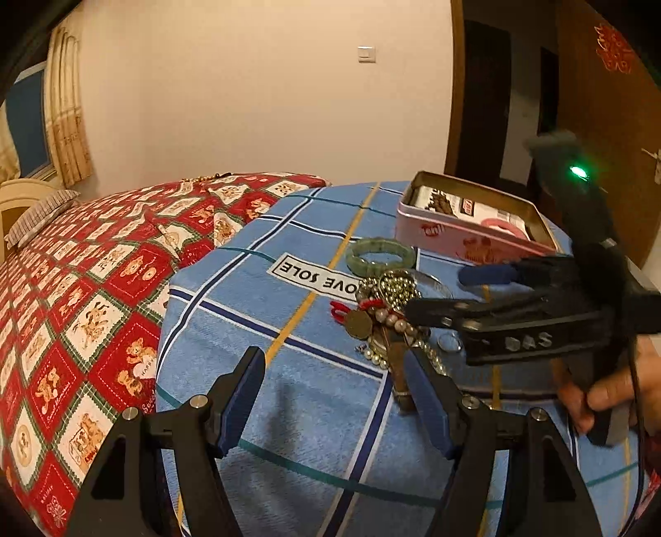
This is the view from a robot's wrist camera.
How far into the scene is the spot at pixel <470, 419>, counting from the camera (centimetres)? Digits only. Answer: 6.4
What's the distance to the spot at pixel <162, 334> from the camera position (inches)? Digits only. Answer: 6.6
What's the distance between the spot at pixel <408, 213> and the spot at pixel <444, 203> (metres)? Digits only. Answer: 0.086
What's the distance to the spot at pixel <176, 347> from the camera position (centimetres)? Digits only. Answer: 15.6
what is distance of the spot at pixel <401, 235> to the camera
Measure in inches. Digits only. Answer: 10.7
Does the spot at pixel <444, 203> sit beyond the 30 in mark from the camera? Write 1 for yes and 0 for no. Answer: 0
